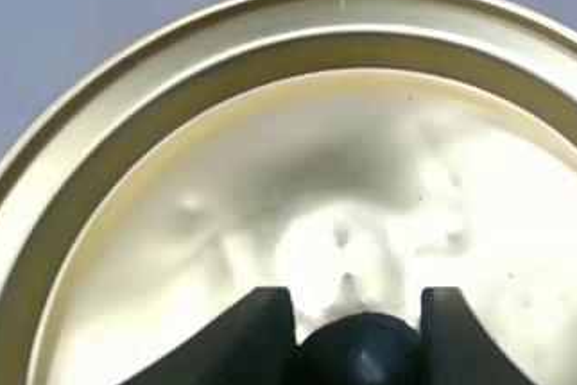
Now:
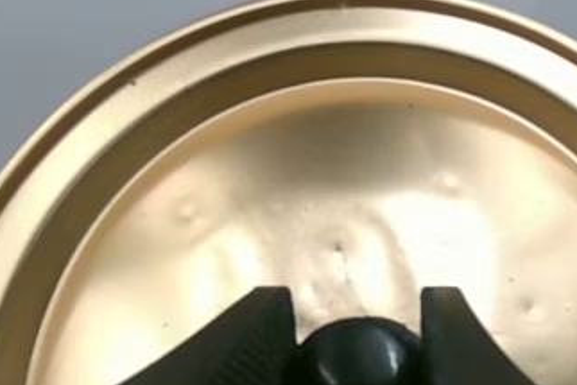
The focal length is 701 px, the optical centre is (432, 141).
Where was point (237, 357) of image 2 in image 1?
on the gripper
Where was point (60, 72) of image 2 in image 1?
out of view
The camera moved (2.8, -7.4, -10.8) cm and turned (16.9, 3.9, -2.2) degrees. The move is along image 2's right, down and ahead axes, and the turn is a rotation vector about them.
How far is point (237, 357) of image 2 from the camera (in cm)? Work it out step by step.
In image 1: it moves with the camera, so can't triangulate
Estimated depth ≈ 9.6 cm
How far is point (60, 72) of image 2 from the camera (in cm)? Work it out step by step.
In image 1: out of view, so can't triangulate
Estimated depth ≈ 33.1 cm
